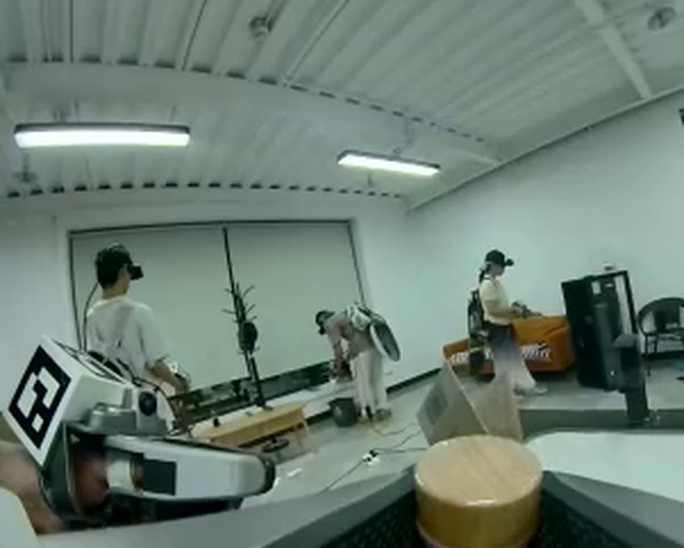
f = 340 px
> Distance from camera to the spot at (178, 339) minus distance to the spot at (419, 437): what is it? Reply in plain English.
The extra depth of the spot at (178, 339) over the spot at (419, 437) is 1.37 meters.
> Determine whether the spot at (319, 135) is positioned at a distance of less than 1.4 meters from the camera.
no
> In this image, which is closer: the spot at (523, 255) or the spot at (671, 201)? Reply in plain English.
Between the spot at (671, 201) and the spot at (523, 255), the nearer to the camera turns out to be the spot at (671, 201).
